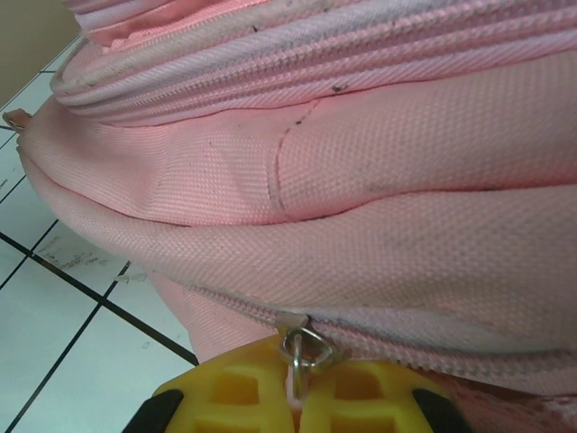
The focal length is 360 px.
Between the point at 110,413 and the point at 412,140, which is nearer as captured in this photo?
the point at 412,140

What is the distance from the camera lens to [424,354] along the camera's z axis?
7.8 centimetres

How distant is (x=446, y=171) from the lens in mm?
72

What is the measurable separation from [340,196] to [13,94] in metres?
0.579

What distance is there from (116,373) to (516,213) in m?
0.179

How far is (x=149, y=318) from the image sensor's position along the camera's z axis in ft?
0.593

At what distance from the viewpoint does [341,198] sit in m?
0.080

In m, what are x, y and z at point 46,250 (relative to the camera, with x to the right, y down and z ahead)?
(-0.170, 0.021, 0.249)

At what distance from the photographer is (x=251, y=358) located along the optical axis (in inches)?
2.95

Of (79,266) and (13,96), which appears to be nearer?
(79,266)

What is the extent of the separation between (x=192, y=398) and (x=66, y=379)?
16.0 centimetres

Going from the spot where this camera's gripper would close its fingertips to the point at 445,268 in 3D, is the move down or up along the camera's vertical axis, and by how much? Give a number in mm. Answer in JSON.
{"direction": "up", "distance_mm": 25}

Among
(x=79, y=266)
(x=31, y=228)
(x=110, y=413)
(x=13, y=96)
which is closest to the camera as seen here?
(x=110, y=413)

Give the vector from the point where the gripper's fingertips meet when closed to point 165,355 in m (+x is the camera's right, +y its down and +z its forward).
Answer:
(-0.059, 0.029, 0.072)

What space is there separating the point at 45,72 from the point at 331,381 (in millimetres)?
582

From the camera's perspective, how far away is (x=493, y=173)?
69 millimetres

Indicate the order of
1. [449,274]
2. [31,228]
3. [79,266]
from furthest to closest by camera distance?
[31,228]
[79,266]
[449,274]

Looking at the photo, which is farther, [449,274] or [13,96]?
[13,96]

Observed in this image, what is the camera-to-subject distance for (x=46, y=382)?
18.6 cm

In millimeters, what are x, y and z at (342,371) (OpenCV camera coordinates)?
(11, 30, 71)

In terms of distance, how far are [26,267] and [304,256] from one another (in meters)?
0.252

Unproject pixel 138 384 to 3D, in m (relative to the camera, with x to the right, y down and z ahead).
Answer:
(-0.069, 0.075, 0.162)

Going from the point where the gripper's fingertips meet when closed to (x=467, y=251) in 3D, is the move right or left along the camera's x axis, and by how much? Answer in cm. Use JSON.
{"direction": "right", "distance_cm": 3.2}

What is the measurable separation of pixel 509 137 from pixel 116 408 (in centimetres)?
18.2

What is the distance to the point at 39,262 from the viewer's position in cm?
24.5

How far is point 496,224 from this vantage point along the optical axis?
0.216ft

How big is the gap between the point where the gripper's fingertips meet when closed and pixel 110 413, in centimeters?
11.8
